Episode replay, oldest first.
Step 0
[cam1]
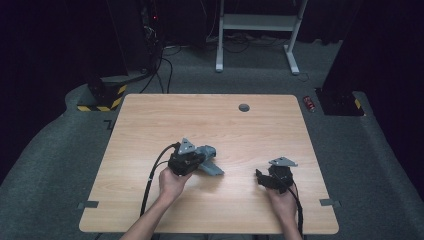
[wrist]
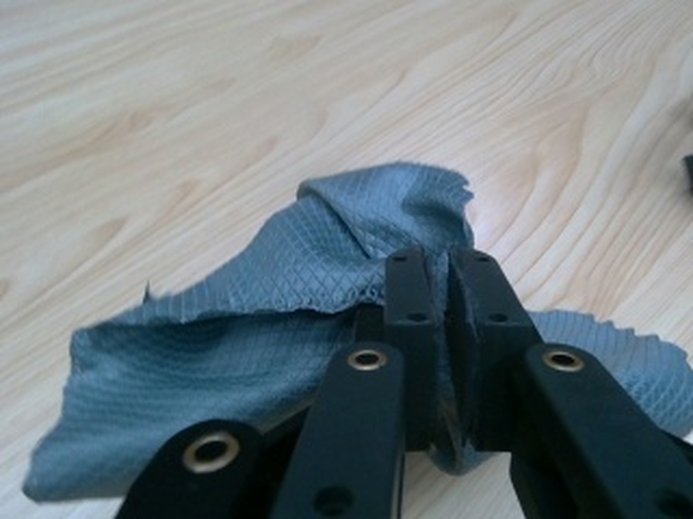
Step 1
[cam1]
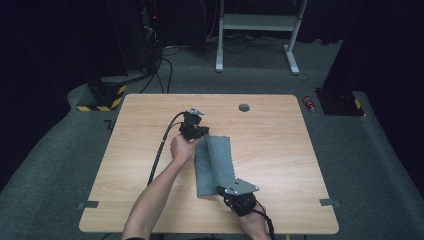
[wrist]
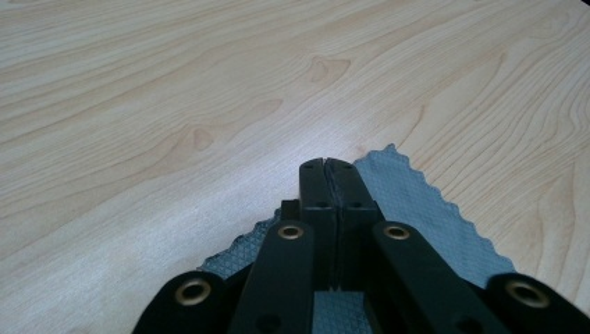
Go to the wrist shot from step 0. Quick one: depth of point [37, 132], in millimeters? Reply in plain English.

Roughly 260 mm from the viewpoint.

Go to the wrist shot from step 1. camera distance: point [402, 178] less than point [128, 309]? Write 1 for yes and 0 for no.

0

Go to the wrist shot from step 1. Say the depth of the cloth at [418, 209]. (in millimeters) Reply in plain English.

It's roughly 176 mm from the lens.

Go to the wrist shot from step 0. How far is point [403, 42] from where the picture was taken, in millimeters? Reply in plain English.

Roughly 307 mm.

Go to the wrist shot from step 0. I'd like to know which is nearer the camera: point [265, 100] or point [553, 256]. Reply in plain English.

I'd say point [553, 256].

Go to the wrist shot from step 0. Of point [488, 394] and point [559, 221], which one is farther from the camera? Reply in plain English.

My answer is point [559, 221].

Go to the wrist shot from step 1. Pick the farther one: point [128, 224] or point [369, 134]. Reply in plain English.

Probably point [369, 134].

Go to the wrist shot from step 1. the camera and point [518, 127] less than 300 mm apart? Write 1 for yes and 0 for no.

1

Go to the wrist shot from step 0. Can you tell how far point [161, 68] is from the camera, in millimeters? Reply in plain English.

The camera is 292 mm from point [161, 68].

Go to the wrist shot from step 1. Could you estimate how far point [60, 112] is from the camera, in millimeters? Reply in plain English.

Estimated at 174 mm.

